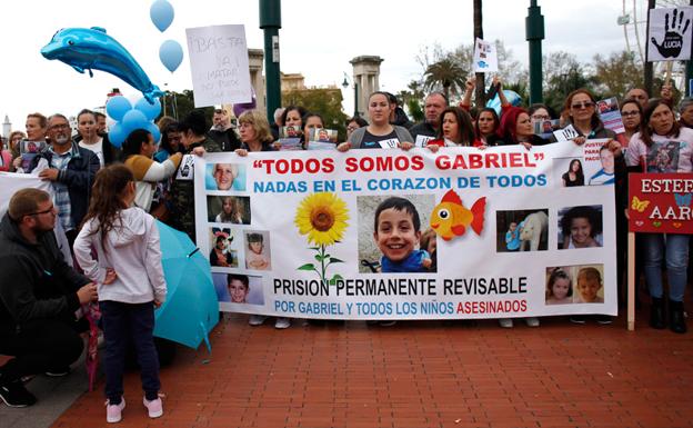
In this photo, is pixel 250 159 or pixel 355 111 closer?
pixel 250 159

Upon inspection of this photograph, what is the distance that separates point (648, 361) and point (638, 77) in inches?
1587

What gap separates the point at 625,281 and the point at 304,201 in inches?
134

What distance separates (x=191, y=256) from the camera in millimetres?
5359

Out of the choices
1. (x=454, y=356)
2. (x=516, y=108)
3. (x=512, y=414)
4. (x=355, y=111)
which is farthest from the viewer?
(x=355, y=111)

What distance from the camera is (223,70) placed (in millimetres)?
6742

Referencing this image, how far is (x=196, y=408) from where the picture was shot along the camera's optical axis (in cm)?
445

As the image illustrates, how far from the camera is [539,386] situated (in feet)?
15.2

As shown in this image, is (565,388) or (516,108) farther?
(516,108)

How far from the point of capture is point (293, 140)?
6328 mm

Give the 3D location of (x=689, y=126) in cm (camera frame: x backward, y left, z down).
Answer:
(-659, -332, -85)

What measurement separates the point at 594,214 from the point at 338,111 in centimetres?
5411

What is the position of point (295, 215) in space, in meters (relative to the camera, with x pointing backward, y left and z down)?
(-6.07, 0.45, 0.01)

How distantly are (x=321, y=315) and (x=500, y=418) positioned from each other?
228cm

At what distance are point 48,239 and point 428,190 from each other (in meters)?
3.06

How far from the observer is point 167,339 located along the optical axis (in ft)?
16.8

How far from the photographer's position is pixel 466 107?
26.1ft

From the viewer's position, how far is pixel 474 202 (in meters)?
5.89

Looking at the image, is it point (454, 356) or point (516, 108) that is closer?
point (454, 356)

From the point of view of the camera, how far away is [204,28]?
22.0ft

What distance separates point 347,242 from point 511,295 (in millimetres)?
1505

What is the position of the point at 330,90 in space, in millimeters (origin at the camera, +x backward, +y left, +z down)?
(-66375, 1573, -12042)

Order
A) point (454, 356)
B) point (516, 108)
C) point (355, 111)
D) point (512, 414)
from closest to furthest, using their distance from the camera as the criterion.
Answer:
1. point (512, 414)
2. point (454, 356)
3. point (516, 108)
4. point (355, 111)
